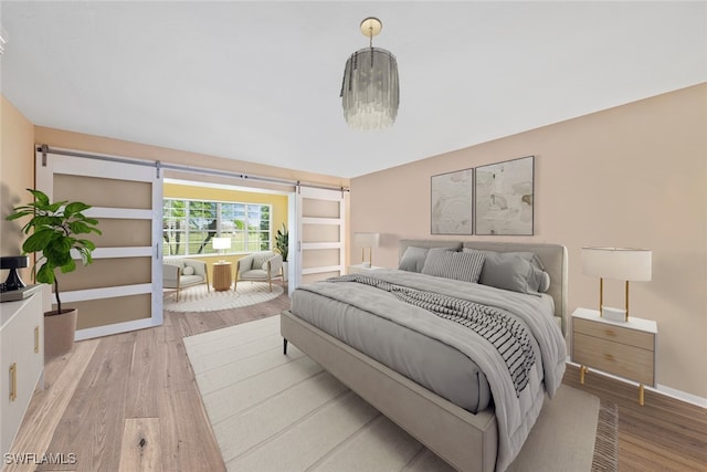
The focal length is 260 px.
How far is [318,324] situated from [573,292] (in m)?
2.53

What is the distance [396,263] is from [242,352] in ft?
8.63

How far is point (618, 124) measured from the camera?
2.35 meters

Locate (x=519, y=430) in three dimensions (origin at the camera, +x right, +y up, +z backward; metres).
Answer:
(0.82, -0.96, -1.30)

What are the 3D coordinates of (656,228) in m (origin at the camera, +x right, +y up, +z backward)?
(2.50, 0.06, -2.17)

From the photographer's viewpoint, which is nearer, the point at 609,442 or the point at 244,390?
the point at 609,442

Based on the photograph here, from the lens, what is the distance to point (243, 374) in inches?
91.0

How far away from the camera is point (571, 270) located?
2.63m

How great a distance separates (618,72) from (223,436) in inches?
142

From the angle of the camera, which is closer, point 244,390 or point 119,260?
point 244,390

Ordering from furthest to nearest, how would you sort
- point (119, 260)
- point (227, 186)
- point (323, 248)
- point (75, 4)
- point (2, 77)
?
point (323, 248) > point (227, 186) > point (119, 260) > point (2, 77) > point (75, 4)

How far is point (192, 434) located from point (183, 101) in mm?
2589

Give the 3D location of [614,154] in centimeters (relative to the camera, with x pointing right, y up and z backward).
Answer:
(235, 73, -237)

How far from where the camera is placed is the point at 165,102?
238 centimetres

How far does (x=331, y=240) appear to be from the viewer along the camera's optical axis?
563 cm

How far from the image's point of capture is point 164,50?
1689mm

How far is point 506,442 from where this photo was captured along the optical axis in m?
1.17

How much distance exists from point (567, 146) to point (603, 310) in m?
1.58

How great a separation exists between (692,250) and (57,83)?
5.12 metres

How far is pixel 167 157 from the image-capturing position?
3.63 meters

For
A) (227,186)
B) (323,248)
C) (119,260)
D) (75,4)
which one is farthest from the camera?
(323,248)

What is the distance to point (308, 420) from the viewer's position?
1749 mm

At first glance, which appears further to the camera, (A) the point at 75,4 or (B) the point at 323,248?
(B) the point at 323,248
